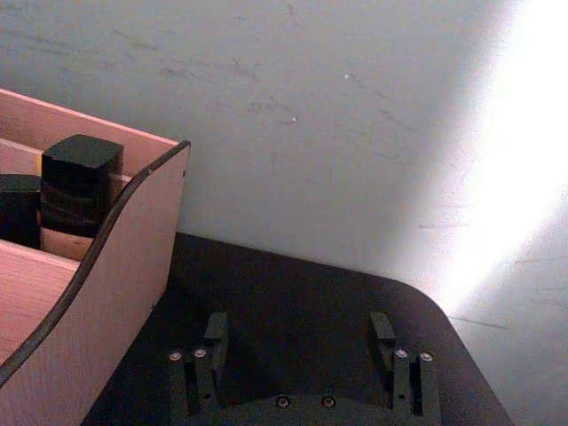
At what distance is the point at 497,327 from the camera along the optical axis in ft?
1.63

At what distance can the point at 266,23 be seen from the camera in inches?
12.08

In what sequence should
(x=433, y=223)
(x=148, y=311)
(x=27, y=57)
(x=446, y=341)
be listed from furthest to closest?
(x=433, y=223), (x=446, y=341), (x=27, y=57), (x=148, y=311)

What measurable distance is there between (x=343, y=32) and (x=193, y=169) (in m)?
0.20

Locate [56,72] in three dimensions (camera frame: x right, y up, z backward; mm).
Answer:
(-209, 131, -321)

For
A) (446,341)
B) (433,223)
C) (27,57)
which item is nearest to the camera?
(27,57)

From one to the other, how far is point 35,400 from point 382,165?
33.7 centimetres

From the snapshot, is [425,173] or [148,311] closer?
[148,311]

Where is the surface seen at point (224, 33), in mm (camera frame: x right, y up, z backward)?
(-51, 160, -310)

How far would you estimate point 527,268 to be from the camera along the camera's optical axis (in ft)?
1.46

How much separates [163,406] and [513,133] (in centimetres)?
40.2

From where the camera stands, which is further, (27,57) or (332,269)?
(332,269)

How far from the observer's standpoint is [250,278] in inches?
14.02

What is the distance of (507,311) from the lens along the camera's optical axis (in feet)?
1.58

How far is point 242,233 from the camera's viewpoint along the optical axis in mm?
410

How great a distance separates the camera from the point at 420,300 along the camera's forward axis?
0.41 meters

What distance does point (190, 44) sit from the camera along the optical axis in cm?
31.3

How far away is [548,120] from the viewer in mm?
354

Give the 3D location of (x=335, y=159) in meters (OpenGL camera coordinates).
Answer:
(0.057, 0.057, -0.368)

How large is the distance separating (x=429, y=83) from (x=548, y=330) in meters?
0.42

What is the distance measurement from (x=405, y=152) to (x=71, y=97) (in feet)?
1.10

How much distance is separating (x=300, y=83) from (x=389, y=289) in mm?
253

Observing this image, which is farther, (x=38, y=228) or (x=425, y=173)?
(x=425, y=173)
